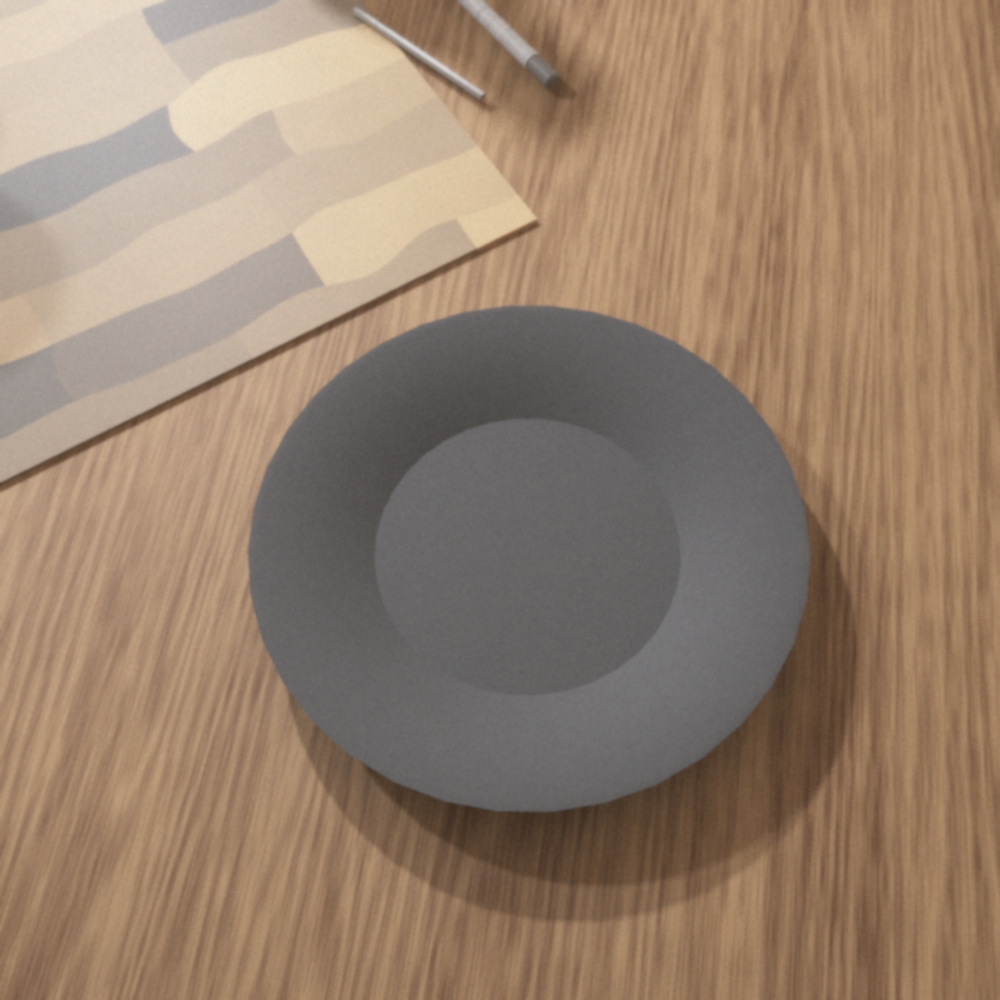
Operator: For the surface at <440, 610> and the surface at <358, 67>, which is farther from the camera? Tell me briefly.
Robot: The surface at <358, 67> is deeper.
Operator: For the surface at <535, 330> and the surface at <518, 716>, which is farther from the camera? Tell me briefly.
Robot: The surface at <535, 330> is deeper.
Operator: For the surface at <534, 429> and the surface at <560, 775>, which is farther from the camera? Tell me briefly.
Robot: The surface at <534, 429> is deeper.
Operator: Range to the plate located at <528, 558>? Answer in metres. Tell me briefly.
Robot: Looks like 0.363 metres.
